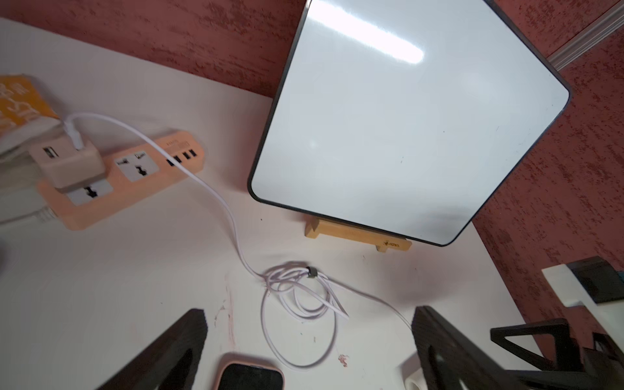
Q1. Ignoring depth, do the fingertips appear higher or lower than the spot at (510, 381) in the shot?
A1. higher

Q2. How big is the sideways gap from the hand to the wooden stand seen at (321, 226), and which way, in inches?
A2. right 0.7 inches

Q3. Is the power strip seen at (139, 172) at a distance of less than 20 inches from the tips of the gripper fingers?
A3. yes

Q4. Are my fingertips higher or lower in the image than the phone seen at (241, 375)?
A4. higher

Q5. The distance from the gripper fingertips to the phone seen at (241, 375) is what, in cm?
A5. 20.6 centimetres

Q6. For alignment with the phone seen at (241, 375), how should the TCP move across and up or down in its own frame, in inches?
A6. left 2.9 inches / down 7.1 inches

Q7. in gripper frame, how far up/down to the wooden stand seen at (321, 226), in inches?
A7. down 3.9 inches

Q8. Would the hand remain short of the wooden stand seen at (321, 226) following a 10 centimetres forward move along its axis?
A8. yes

